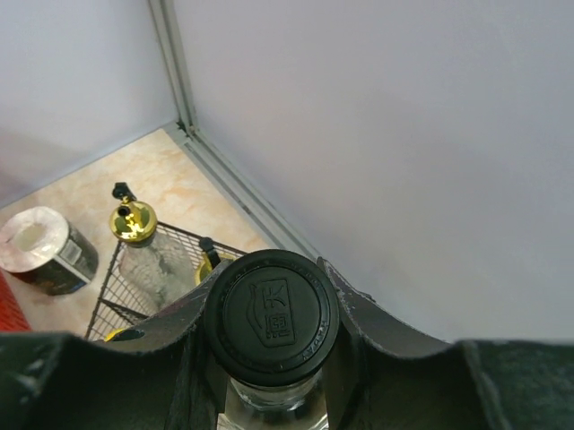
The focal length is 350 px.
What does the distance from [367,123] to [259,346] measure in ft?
1.087

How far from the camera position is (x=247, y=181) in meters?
0.716

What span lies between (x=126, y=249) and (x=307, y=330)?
0.277m

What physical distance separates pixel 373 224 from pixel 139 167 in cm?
46.6

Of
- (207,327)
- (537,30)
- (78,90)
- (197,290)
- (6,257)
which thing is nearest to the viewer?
(207,327)

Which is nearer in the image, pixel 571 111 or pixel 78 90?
pixel 571 111

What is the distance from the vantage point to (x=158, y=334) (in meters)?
0.073

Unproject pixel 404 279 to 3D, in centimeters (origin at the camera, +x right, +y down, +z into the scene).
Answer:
(16.1, 8.5, 48.1)

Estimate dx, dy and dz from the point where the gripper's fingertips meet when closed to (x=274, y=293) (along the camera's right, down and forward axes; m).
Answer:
(0.001, -0.001, -0.060)

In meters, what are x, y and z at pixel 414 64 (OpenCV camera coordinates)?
(0.107, -0.129, 0.293)

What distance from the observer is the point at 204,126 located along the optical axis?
76.2 cm

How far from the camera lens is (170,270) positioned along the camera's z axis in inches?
13.16

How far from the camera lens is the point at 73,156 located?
2.175 ft

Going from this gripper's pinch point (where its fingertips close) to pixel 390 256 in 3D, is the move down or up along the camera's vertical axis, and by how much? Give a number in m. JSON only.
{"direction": "down", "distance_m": 0.032}

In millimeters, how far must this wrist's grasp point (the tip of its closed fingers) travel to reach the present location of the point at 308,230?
486

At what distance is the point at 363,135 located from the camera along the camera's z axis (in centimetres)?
38.7

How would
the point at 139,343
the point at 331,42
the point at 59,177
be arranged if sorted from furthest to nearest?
1. the point at 59,177
2. the point at 331,42
3. the point at 139,343

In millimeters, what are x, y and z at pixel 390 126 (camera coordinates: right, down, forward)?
(103, -91, 350)

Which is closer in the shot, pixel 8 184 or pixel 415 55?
pixel 415 55

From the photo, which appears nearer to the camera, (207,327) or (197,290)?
(207,327)

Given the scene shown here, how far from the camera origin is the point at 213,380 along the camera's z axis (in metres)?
0.089

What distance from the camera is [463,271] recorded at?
381mm

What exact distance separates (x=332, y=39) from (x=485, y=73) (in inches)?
6.11

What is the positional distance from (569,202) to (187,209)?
543 mm

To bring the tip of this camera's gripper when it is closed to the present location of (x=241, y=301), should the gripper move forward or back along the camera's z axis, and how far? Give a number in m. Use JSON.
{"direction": "back", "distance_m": 0.061}

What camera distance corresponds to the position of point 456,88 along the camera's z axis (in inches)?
10.84

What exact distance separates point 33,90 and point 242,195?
0.377 m
